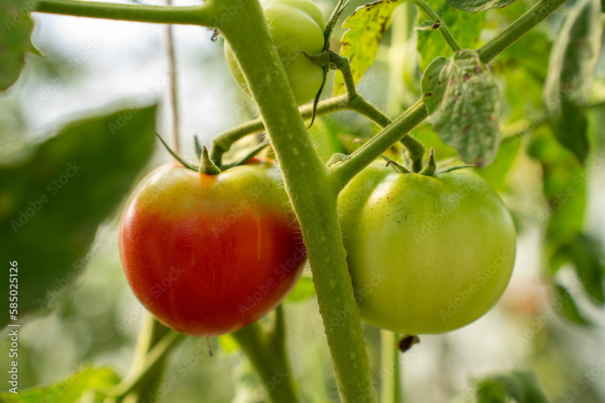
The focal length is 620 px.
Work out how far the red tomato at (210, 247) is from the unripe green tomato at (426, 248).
About 3.1 inches.

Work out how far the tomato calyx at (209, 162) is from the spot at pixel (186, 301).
About 2.2 inches.

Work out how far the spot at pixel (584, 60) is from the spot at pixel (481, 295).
About 5.4 inches.

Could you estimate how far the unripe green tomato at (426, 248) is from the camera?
About 8.9 inches.

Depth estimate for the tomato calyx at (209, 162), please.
About 9.6 inches.

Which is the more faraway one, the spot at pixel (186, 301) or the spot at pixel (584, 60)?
The spot at pixel (584, 60).

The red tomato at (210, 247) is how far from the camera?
About 9.1 inches.

